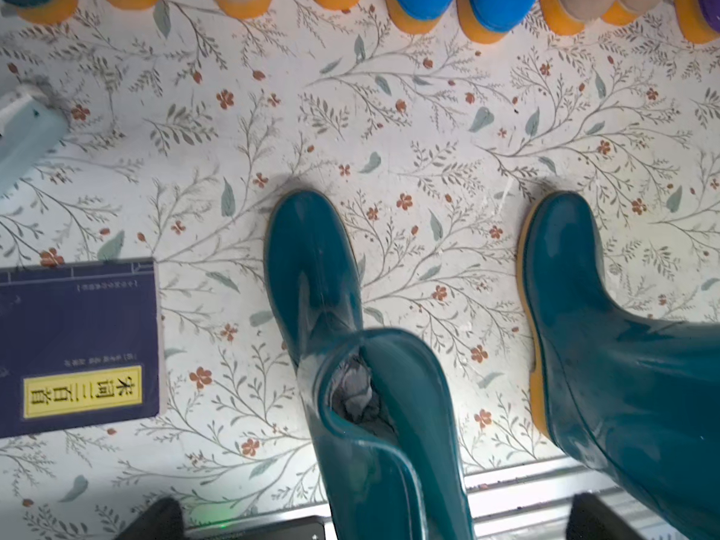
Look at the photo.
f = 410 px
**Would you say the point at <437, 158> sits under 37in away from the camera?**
Yes

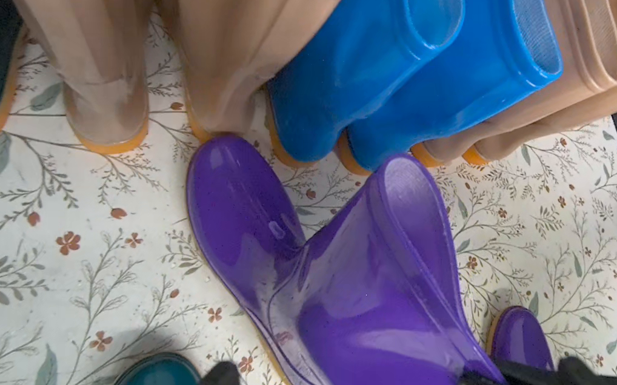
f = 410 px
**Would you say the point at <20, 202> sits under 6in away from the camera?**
No

